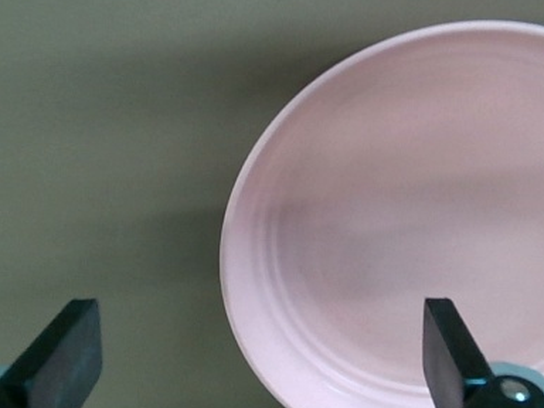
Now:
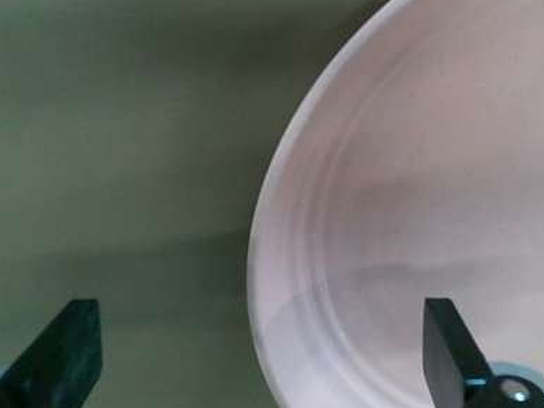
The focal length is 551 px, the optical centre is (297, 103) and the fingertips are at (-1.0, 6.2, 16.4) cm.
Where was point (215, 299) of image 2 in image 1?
[190, 266]
